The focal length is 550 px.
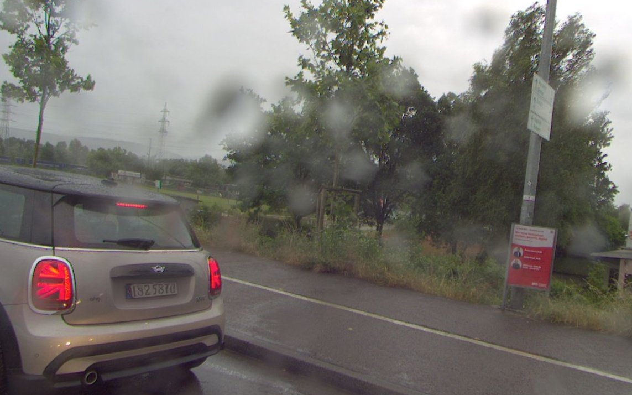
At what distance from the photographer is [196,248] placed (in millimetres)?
4066

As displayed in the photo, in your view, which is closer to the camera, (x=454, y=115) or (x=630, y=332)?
(x=630, y=332)

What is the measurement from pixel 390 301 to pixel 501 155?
26.1 metres

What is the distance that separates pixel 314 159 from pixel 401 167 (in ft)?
25.0

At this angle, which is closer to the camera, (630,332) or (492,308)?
(630,332)

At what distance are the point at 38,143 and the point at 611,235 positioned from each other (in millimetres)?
49444

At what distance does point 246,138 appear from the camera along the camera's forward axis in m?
45.1

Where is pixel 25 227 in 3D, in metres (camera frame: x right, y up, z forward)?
(-1.75, -0.18, 3.49)

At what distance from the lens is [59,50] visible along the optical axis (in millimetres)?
18329

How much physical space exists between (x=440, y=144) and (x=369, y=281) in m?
30.9

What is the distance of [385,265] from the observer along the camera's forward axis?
9.38m

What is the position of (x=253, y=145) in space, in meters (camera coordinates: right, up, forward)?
(-4.87, 4.01, 44.27)

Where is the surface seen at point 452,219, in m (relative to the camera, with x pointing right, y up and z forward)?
(9.12, -1.40, 35.81)

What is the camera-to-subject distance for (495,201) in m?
31.8

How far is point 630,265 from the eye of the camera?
3334 cm

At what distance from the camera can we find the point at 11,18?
1764 centimetres

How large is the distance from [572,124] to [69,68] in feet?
90.6

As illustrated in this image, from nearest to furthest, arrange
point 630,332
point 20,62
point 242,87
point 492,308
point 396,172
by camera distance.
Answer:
point 630,332, point 492,308, point 20,62, point 396,172, point 242,87

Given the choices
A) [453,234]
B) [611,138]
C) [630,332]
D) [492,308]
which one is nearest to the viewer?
[630,332]

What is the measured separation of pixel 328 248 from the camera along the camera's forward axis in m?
10.1

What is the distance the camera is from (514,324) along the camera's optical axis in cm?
700

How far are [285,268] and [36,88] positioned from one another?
12.3 meters

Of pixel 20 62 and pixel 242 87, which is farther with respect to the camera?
pixel 242 87
